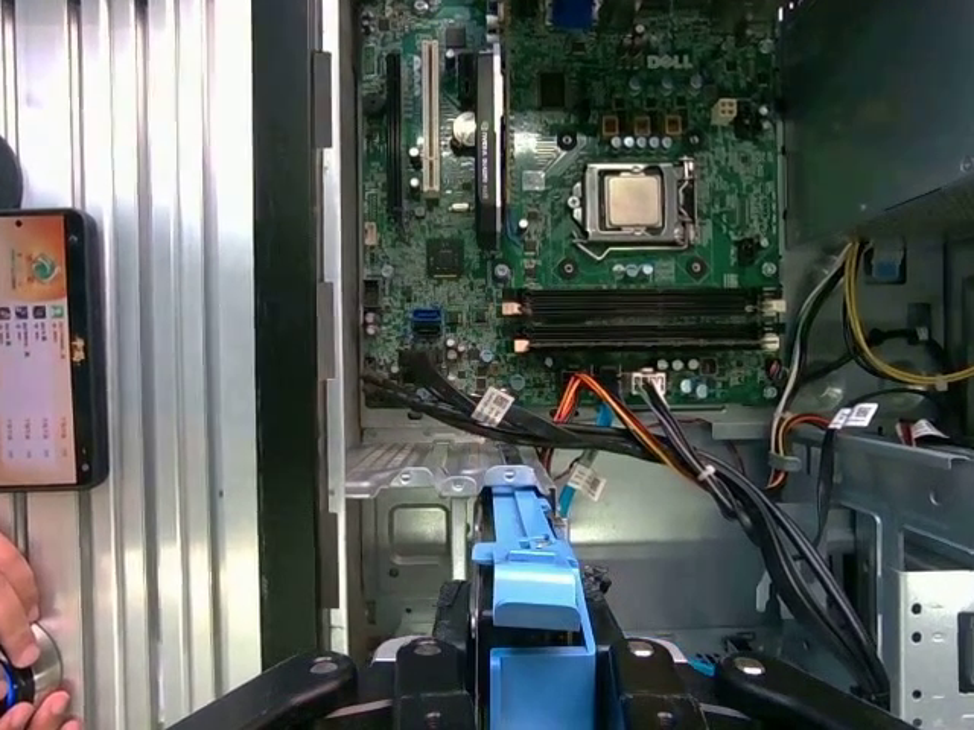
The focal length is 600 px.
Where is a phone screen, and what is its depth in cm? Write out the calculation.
Pixel: (37, 352)
Endpoints: (42, 216), (42, 484)
Size in pixels = 484 - 216 = 268 px
Actual size ≈ 15.8 cm
Distance = focal length × actual size / size in pixels = 600 × 15.8 / 268 = 35.4 cm
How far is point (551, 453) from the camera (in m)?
0.301
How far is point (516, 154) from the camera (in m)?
0.351
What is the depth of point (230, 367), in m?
0.367
